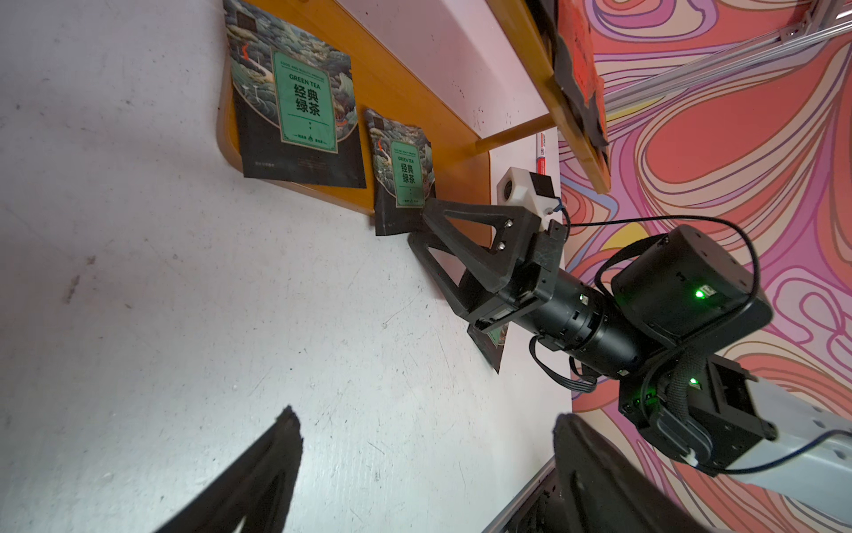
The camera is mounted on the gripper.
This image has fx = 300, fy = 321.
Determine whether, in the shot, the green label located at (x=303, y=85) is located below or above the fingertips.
above
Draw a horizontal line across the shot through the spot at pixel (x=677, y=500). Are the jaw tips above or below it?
above
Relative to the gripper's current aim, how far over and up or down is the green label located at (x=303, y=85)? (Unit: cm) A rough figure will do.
left by 8, then up by 10
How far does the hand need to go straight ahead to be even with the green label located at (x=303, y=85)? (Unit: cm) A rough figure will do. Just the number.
14
